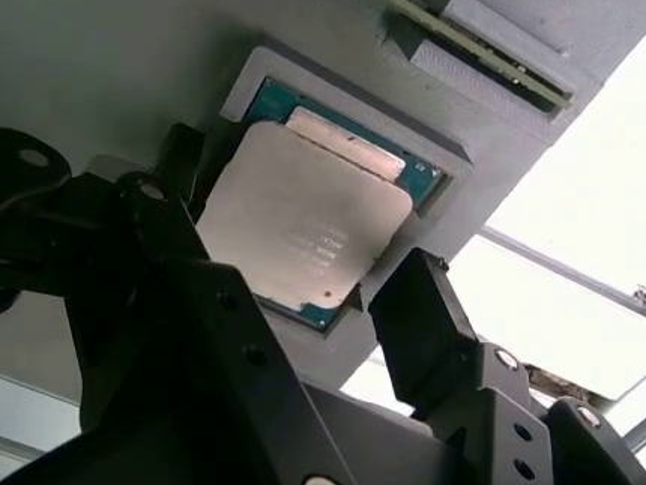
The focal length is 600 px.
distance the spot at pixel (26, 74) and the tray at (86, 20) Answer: Going straight from the spot at pixel (26, 74) to the tray at (86, 20) covers 2.0 cm.
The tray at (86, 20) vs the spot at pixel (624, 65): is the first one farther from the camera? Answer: No.
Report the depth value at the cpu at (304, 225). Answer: The cpu at (304, 225) lies at roughly 14.1 cm from the camera.
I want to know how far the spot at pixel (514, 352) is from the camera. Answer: In this image, the depth of the spot at pixel (514, 352) is roughly 19.4 cm.
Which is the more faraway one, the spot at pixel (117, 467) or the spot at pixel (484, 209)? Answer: In terms of distance to the camera, between the spot at pixel (117, 467) and the spot at pixel (484, 209) the larger belongs to the spot at pixel (484, 209).
